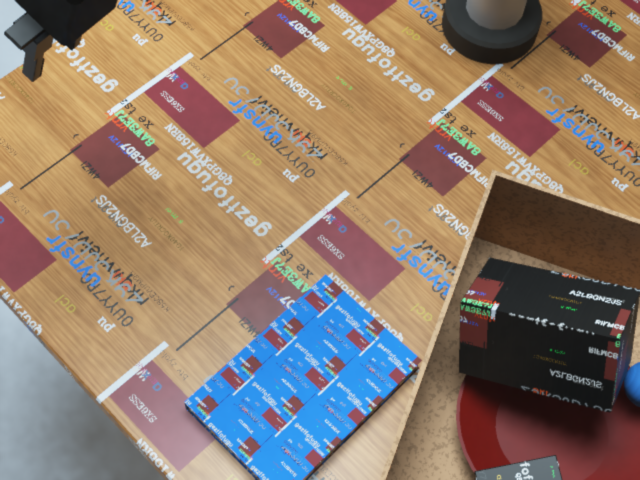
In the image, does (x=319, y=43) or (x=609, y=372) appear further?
(x=319, y=43)

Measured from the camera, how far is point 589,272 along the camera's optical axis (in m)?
0.998

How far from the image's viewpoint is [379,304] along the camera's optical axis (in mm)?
987

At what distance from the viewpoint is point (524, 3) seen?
1090mm

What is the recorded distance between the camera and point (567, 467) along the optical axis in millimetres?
910

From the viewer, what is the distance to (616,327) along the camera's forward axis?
82.3 centimetres

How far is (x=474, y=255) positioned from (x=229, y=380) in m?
0.273

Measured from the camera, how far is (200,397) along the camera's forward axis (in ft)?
3.005

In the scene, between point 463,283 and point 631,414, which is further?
point 463,283

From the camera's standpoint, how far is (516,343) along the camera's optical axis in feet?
2.816

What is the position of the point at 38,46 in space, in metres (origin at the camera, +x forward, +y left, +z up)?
(0.760, 0.209, 0.143)

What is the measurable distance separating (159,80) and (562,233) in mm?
455

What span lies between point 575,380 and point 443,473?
5.84 inches

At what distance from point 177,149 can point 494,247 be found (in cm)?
33.9

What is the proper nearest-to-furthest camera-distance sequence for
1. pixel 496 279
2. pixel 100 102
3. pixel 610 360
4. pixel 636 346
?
pixel 610 360 → pixel 496 279 → pixel 636 346 → pixel 100 102

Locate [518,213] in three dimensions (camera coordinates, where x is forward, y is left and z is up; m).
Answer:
(0.957, -0.185, 0.025)

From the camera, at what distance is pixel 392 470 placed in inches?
35.74

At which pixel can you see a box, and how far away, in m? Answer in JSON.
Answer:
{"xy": [548, 332], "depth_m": 0.838}
